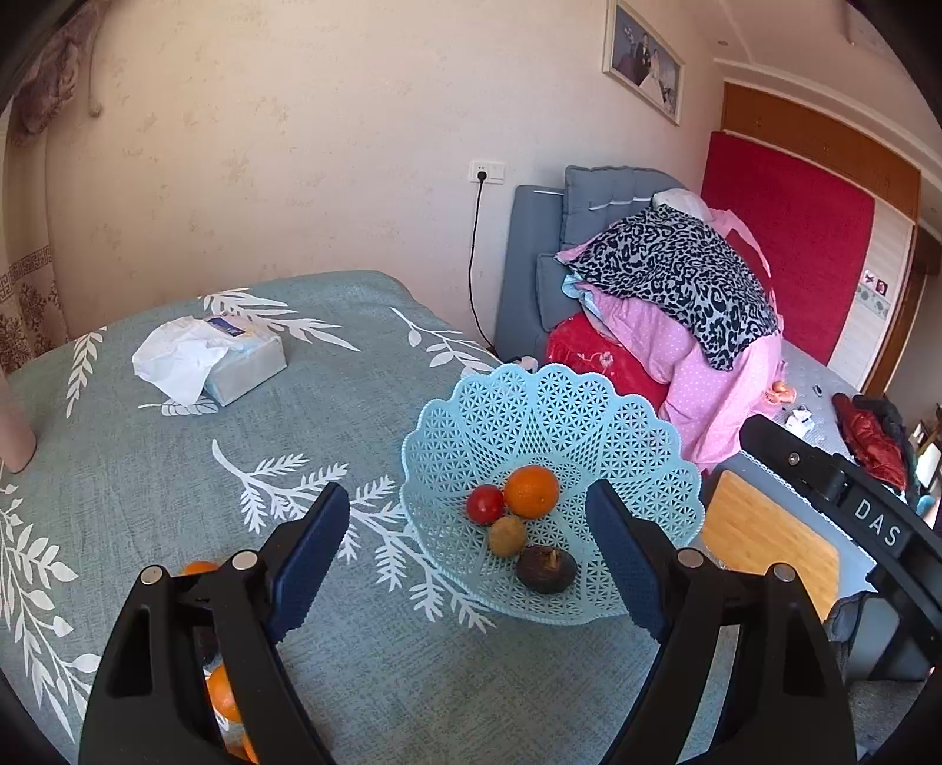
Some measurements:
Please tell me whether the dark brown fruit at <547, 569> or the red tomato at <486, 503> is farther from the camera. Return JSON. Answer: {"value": "red tomato"}
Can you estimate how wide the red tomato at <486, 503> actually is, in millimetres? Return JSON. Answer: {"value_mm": 27}
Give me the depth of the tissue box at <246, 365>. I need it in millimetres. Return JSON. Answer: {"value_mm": 315}
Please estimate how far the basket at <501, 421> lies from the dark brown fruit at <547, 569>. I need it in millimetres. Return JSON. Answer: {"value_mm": 140}
